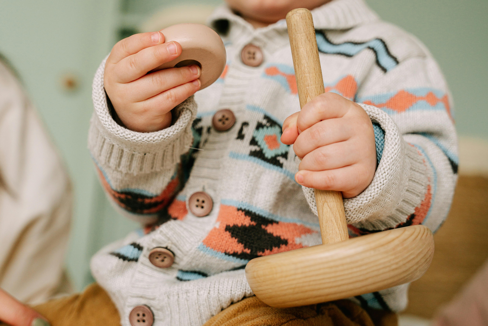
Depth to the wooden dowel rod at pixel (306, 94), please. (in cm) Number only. 27.0
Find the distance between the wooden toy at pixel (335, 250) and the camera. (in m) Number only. 0.233
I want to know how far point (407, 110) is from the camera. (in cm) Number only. 38.0
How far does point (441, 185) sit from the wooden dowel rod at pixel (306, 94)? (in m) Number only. 0.162
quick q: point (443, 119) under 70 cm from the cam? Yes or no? yes
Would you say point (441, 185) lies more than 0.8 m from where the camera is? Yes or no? no
